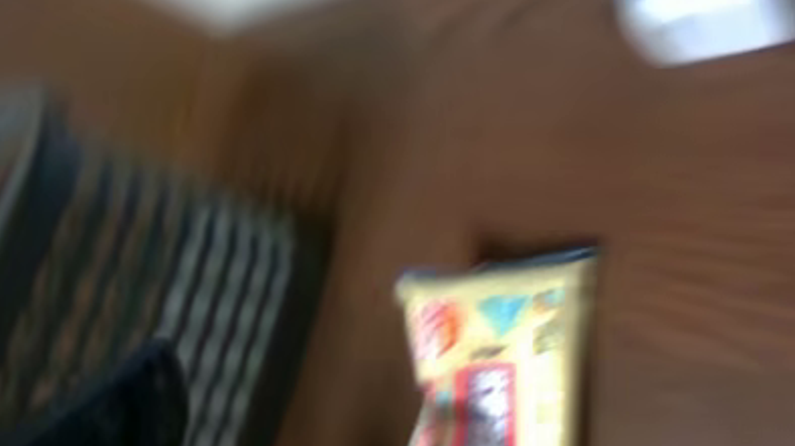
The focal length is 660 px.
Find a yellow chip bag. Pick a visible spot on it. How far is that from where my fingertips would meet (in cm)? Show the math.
Where the fingertips would meet: at (492, 378), depth ≈ 9.5 cm
Yellow chip bag: at (497, 319), depth ≈ 42.2 cm
Ahead = object depth - fingertip depth = 42.2 - 9.5 = 32.7 cm
Right of the fingertips ≈ 0.2 cm
Down from the fingertips ≈ 8.2 cm
Total distance = √(ahead² + right² + down²) = √(32.7² + 0.2² + 8.2²) = 33.7 cm
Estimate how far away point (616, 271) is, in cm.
42.7
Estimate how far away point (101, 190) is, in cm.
45.9
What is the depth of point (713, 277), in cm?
38.5
